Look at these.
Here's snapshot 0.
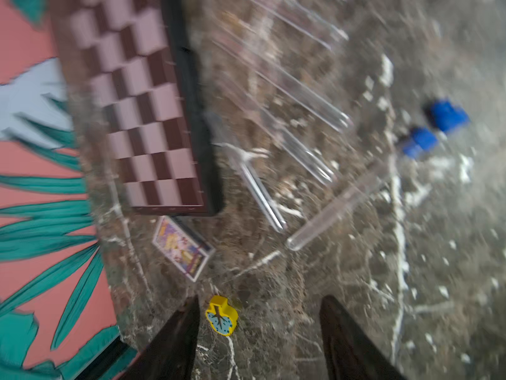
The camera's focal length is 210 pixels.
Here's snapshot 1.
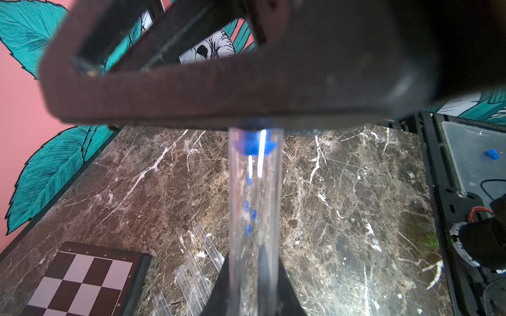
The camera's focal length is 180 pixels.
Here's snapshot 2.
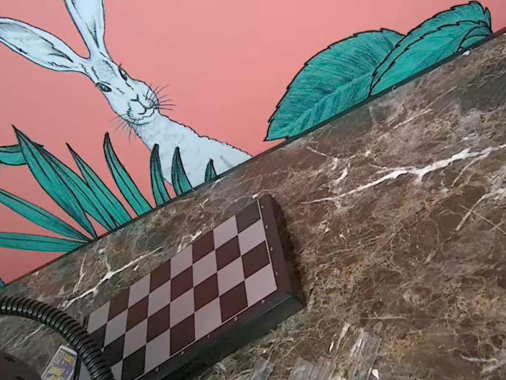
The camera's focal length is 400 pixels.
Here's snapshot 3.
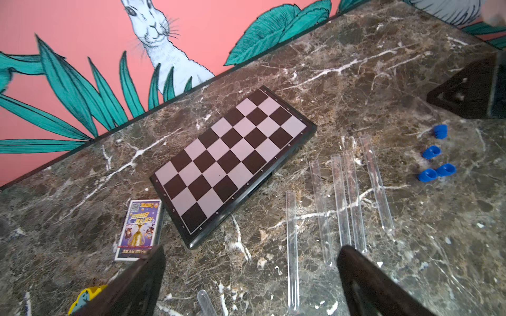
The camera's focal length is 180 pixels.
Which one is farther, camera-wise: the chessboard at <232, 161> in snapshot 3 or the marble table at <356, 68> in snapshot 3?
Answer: The marble table.
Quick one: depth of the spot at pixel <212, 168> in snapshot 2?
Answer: 66.9 cm.
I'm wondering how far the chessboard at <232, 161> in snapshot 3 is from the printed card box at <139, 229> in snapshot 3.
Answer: 18.5 cm.
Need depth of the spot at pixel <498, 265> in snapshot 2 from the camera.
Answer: 28.9 cm.
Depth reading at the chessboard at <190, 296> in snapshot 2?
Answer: 45.9 cm.
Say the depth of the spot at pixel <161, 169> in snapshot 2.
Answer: 68.0 cm.
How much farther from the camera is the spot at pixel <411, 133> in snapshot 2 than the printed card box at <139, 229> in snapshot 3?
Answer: 14.5 cm.
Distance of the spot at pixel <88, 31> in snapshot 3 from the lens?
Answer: 30.3 cm.
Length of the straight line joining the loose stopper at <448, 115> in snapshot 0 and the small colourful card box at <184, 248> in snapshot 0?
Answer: 31.1 cm.
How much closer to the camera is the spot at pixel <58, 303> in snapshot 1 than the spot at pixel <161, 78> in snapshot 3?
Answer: 16.7 cm.
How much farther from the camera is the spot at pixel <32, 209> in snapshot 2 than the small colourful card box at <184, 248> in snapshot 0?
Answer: 44.9 cm.
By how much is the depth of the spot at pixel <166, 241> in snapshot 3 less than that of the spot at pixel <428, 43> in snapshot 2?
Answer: 20.6 cm.
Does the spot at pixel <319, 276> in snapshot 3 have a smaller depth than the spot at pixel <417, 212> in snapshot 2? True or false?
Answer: True.
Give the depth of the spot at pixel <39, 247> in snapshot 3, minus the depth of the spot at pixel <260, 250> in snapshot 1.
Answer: 25.5 cm.
